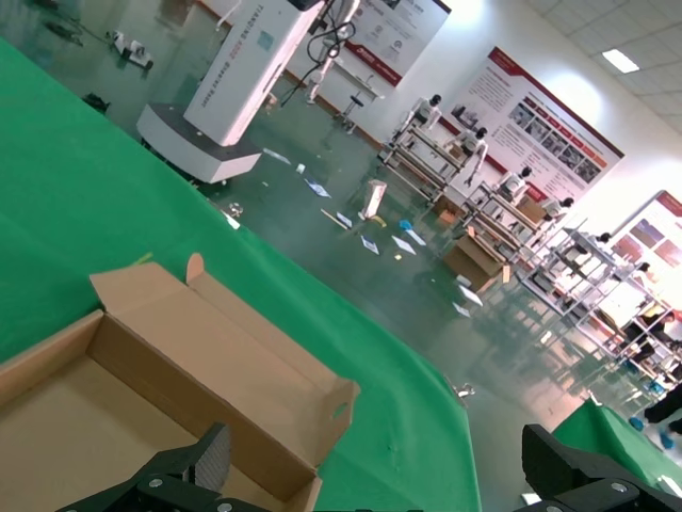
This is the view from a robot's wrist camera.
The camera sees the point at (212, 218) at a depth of 2.3 ft.
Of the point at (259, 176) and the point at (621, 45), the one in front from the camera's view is the point at (259, 176).
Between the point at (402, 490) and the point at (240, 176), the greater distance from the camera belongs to the point at (240, 176).
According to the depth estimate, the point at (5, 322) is 1.2 ft from the camera.
